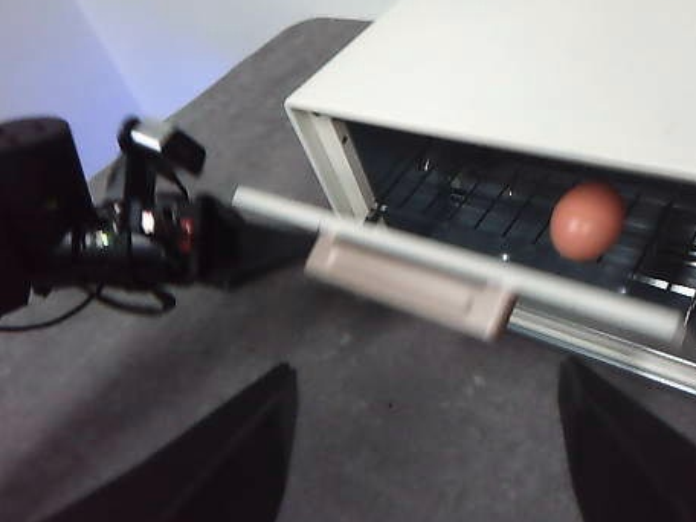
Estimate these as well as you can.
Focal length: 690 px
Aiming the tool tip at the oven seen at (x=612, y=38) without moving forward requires 114 millimeters to the right and 21 millimeters up.
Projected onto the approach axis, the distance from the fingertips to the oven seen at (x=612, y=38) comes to 330 millimeters.
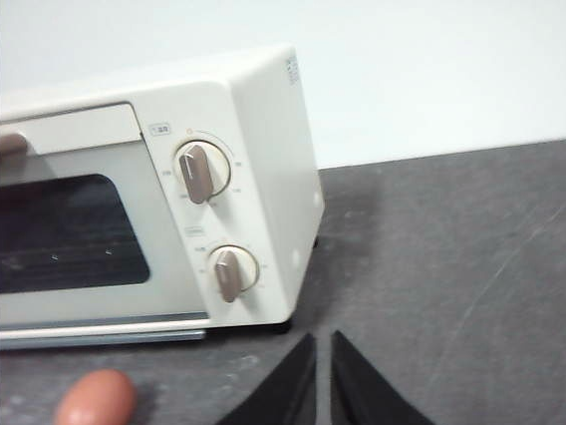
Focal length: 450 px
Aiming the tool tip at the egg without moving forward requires 143 millimeters to the left and 132 millimeters down.
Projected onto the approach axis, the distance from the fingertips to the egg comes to 123 millimeters.
